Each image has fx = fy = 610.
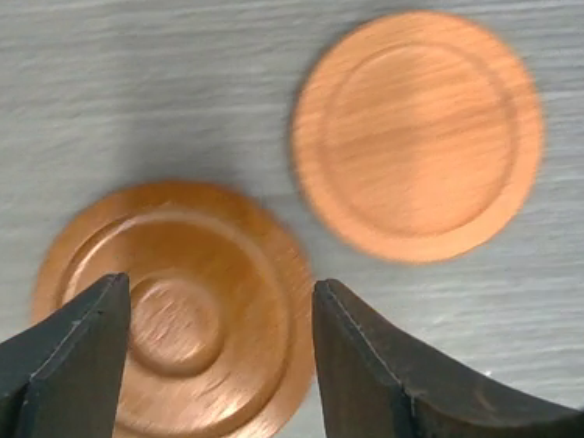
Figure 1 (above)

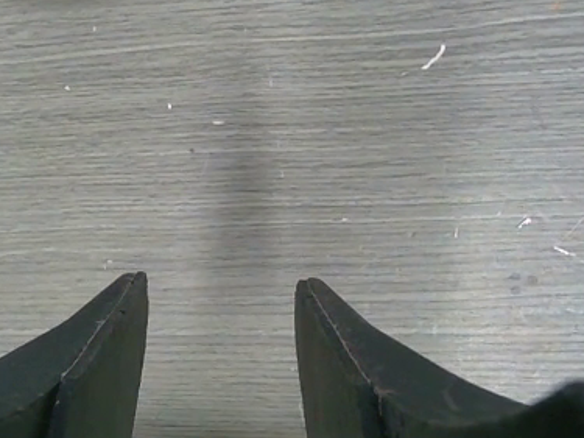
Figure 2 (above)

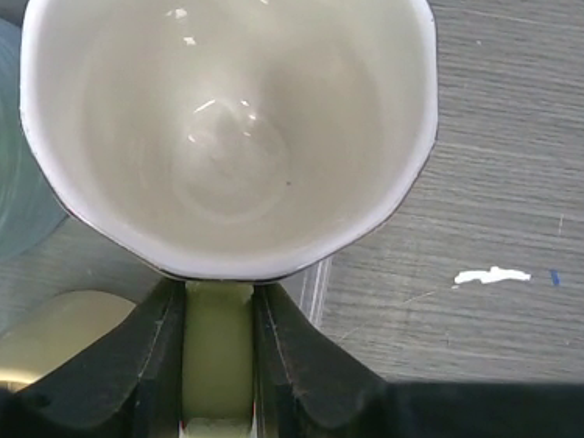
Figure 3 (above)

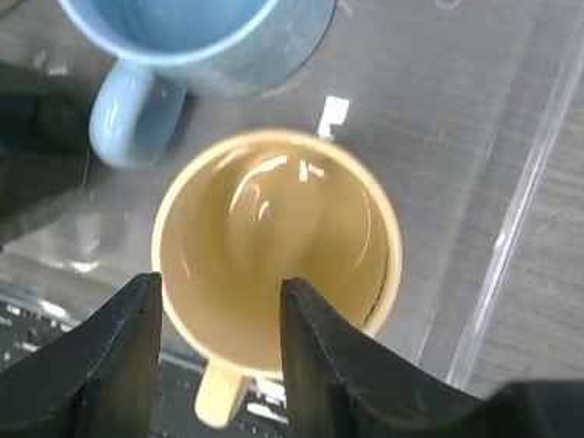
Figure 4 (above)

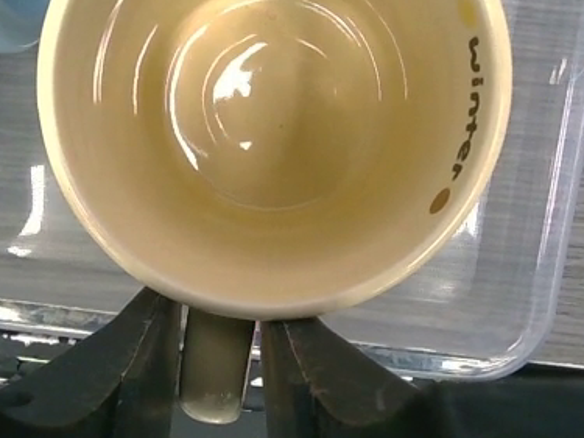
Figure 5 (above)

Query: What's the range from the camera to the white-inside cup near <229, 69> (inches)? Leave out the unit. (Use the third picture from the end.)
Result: 6.1
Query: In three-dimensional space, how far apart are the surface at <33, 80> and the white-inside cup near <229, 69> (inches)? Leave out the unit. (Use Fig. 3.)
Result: 2.1
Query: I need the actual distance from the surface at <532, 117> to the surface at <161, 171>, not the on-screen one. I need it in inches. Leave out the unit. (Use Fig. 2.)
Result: 5.8
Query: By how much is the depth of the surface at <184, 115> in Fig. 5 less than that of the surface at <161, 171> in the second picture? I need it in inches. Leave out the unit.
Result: 4.3
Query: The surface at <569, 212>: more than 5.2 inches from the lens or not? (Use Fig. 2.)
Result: yes
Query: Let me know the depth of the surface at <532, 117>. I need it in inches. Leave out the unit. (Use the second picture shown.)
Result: 9.6
